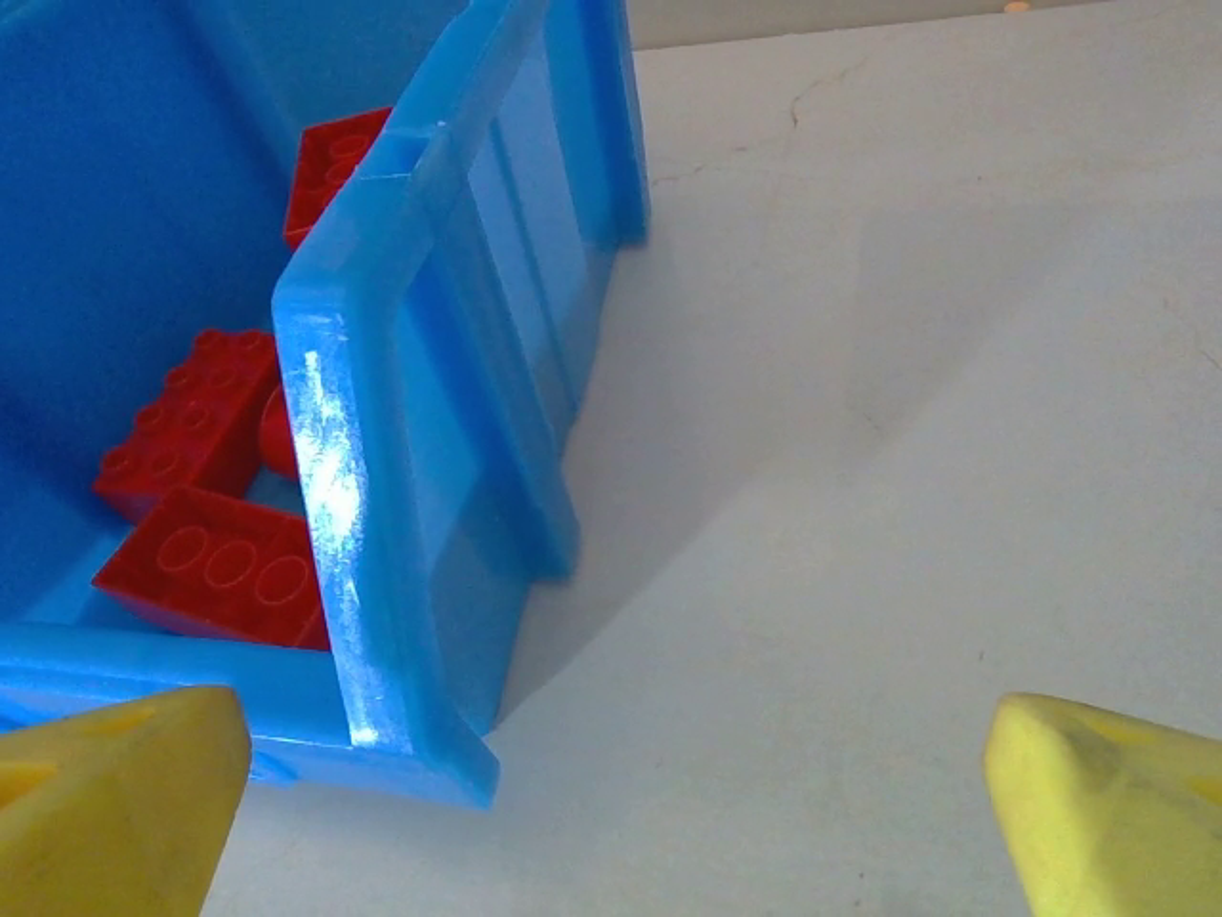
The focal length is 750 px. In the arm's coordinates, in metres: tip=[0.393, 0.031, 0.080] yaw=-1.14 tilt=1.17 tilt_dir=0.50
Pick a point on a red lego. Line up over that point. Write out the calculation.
Red lego: pixel (214, 564)
Spot straight below the gripper: (671, 852)
Gap right in the picture ≈ -0.105 m
Gap up in the picture ≈ 0.061 m
Picture right, in the arm's axes = (cos(yaw), sin(yaw)) = (cos(-1.14), sin(-1.14)) = (0.418, -0.909)
Picture up, in the arm's axes = (-sin(yaw), cos(yaw)) = (0.909, 0.418)
Move = gap right × picture right + gap up × picture up = -0.105 × (0.418, -0.909) + 0.061 × (0.909, 0.418) = (0.012, 0.121) m
Goal = tip + move = (0.393, 0.031) + (0.012, 0.121) = (0.405, 0.152) m
Distance to move = √(0.012² + 0.121²) = 0.122 m
Lined up to begin with (within 0.02 m)? 0.122 ≥ 0.02, so no
